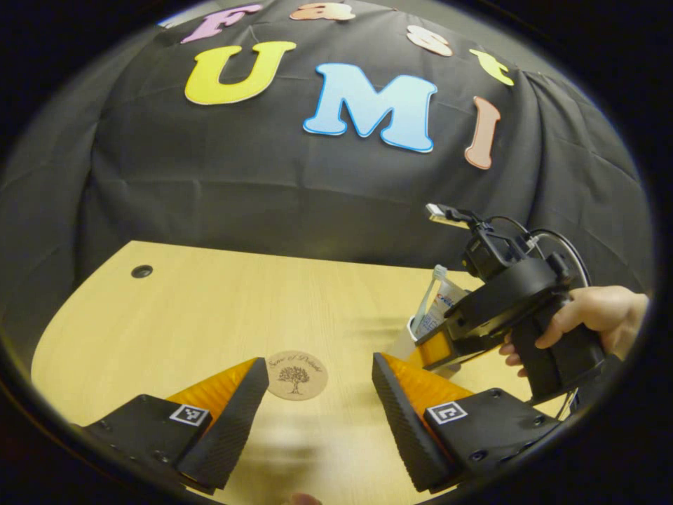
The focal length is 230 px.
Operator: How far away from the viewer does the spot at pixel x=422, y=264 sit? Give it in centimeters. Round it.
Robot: ~85 centimeters
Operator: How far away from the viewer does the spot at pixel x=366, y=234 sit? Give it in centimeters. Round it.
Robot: ~76 centimeters
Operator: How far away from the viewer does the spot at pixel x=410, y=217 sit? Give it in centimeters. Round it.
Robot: ~74 centimeters
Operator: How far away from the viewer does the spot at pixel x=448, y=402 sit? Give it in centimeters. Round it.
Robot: ~7 centimeters
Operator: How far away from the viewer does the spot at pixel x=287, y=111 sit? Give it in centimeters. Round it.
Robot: ~53 centimeters
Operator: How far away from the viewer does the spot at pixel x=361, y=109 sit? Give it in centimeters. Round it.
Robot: ~56 centimeters
